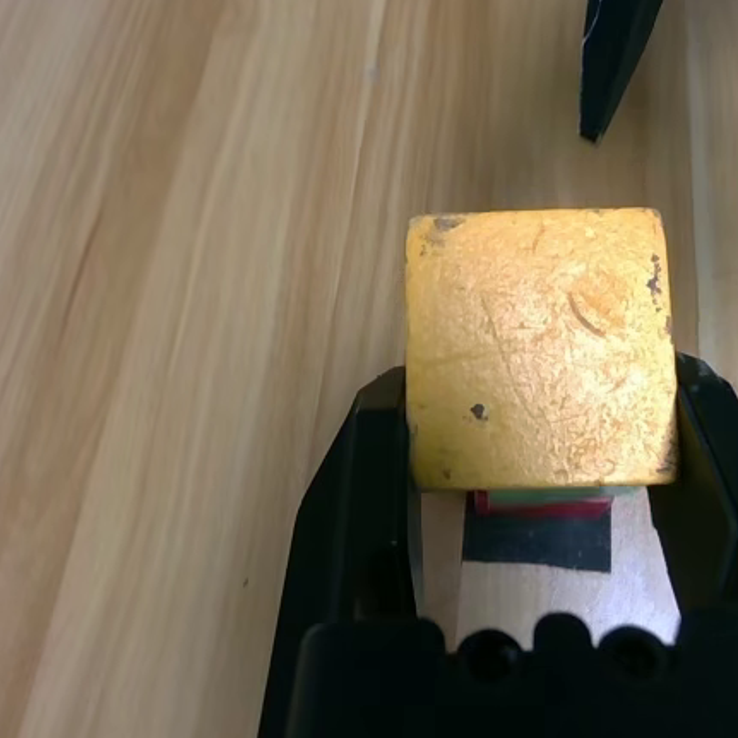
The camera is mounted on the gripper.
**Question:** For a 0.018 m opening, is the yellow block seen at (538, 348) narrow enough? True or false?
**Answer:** False.

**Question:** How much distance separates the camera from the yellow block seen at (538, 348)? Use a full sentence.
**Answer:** The scene depth at the yellow block seen at (538, 348) is 0.102 m.

